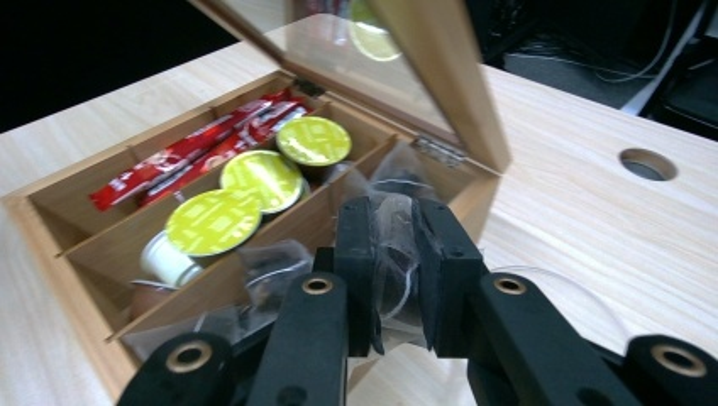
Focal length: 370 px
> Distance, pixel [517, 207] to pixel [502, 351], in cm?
Approximately 28.8 centimeters.
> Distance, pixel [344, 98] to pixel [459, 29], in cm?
Approximately 18.1 centimeters.
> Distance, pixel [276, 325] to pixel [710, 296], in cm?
Approximately 33.1 centimeters.
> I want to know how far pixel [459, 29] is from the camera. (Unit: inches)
Its depth is about 5.0 inches.
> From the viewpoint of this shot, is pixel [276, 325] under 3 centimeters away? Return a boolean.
false
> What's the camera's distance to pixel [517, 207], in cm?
Around 32.0 centimeters.
